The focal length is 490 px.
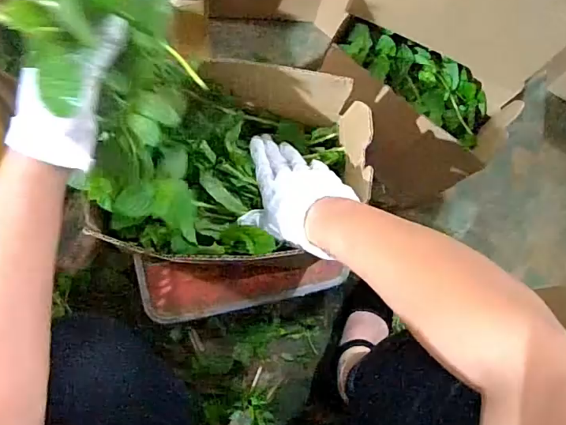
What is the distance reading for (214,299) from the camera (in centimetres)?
63.9

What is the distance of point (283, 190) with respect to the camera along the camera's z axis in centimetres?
47.1

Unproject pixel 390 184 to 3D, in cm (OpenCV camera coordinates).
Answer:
(16.6, -4.2, 73.4)

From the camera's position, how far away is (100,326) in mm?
678

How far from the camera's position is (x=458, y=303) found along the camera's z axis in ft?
0.96

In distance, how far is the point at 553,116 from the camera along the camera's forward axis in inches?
36.26

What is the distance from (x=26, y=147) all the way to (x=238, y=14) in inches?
24.65

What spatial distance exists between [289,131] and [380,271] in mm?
244

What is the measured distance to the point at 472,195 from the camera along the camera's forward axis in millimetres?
768

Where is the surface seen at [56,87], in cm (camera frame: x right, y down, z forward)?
(-13.9, -7.8, 26.9)

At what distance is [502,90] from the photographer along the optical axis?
649mm

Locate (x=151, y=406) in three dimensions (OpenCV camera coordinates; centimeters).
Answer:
(-18.6, 28.7, 65.4)

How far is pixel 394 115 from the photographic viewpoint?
2.097 feet

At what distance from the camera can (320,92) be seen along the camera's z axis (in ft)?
1.59
